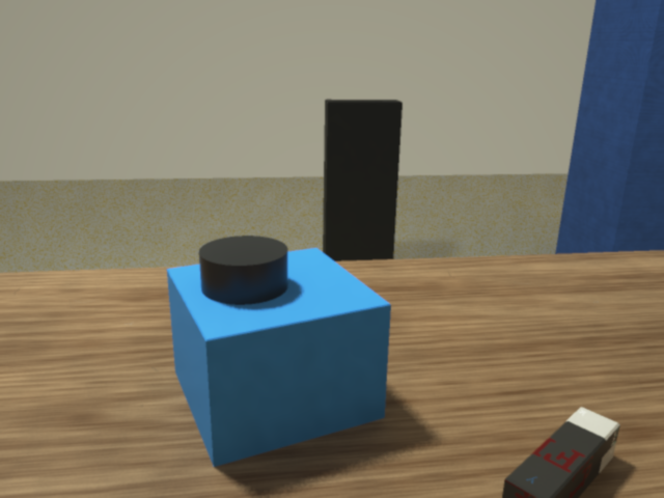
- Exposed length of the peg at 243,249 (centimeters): 2
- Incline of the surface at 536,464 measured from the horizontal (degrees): 0
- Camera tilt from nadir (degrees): 70
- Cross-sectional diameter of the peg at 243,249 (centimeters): 4
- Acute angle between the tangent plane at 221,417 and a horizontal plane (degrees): 90
